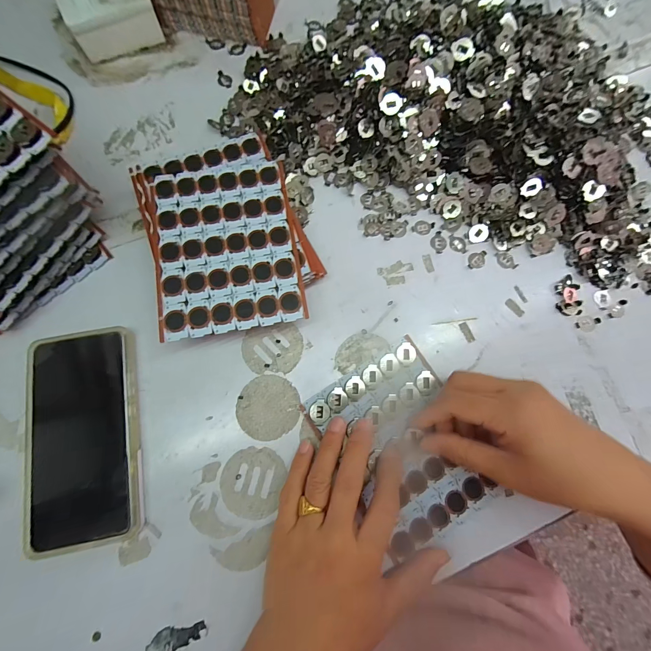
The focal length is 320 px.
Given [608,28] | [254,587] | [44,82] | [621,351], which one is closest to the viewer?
[254,587]

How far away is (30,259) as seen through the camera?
0.26 metres

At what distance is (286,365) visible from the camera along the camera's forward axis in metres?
0.28

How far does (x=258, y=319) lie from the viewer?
9.96 inches

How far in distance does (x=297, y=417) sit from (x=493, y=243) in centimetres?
25.3

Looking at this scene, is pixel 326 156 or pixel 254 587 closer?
pixel 254 587

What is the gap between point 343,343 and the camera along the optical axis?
0.29m

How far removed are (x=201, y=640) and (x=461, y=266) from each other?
37.6cm

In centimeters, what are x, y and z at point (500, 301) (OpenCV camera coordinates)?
(16.8, -2.3, 30.5)

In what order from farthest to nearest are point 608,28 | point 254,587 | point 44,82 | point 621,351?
point 608,28 → point 44,82 → point 621,351 → point 254,587

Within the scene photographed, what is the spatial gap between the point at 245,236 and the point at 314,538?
0.778 ft

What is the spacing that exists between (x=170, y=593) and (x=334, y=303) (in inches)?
10.39

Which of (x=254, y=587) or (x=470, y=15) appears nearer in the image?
(x=254, y=587)

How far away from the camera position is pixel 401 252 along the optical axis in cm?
31.4

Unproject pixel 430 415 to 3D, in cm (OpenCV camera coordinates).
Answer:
(8.2, 7.0, 24.7)

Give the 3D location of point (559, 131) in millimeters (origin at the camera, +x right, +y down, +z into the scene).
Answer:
(207, -171, 281)

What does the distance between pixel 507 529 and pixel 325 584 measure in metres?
0.15

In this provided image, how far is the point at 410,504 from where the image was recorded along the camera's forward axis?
10.10 inches

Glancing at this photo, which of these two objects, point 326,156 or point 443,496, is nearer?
point 443,496

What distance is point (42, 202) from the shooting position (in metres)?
0.23

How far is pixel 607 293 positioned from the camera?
1.005 feet

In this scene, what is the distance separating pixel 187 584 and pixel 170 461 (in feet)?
0.30

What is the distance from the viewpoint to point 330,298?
30.1 centimetres
